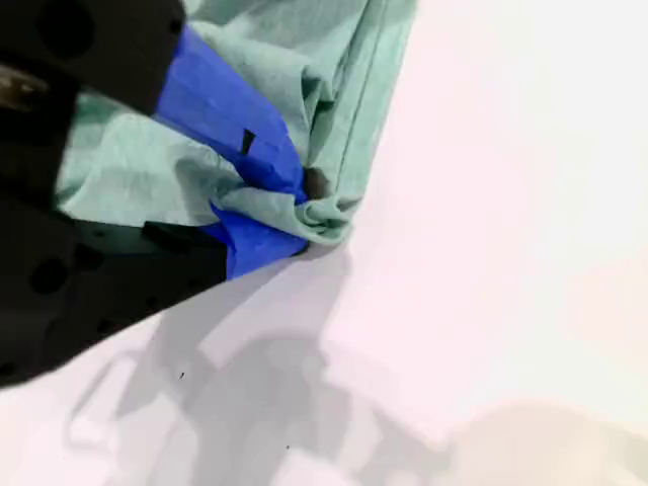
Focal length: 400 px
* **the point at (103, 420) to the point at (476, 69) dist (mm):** 185
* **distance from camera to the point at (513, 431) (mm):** 89
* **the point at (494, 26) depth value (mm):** 108
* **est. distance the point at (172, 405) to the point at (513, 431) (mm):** 112
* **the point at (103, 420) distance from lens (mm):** 161
